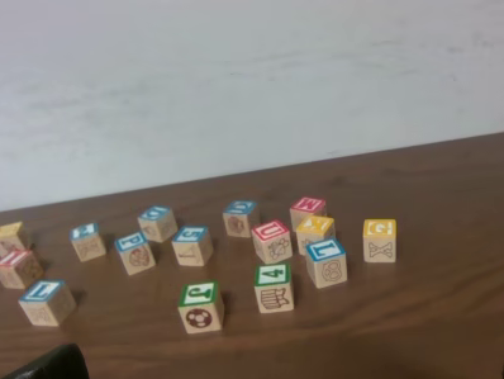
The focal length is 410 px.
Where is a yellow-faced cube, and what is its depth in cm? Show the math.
Pixel: (380, 227)
Edge pixels: (379, 219), (379, 261)
Size in pixels = 261 - 219 = 42 px
Actual size ~ 4.0 cm
Depth = focal length * actual size / size in pixels = 410 * 4.0 / 42 = 39.0 cm
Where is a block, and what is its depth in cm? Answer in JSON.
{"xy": [47, 299], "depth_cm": 36.3}
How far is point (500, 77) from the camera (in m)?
0.594
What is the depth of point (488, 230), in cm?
41.9
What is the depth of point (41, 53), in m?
0.519
